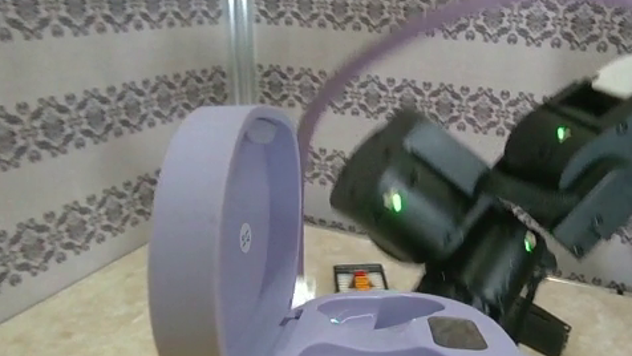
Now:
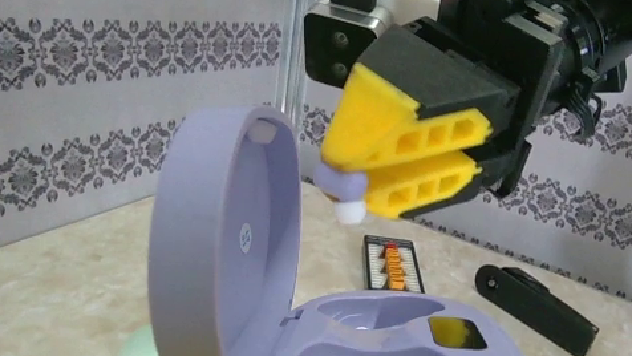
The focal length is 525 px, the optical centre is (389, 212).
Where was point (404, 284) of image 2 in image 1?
hidden
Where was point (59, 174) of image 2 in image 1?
[18, 258]
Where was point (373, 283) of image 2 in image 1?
hidden
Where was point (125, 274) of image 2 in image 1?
[97, 347]
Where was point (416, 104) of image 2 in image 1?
hidden
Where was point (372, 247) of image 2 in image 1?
[341, 277]
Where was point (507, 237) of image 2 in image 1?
hidden
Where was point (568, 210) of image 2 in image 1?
hidden
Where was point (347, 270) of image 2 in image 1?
hidden
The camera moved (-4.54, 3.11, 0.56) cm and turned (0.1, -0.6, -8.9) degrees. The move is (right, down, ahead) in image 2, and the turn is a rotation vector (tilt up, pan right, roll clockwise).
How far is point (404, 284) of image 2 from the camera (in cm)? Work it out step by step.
In image 1: hidden, so can't triangulate
Depth ≈ 61.4 cm
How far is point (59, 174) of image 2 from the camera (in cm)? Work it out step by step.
In image 1: (18, 258)
Lens distortion: small
Corrected for the turn = (18, 258) rotated by (-0.1, 0.6, 8.9) degrees = (23, 201)
Disparity in x = 23 − 59 = -36 px
Pixels from centre = 23 − 389 = -366 px
Depth = (focal length × move right − pixels from centre × move ahead) ÷ disparity = (525 × (-4.54) − (-366) × 0.56) ÷ (-36) = (-2383.5 − (-204.96)) ÷ (-36) = -2178.54 ÷ (-36) = 60.5 cm
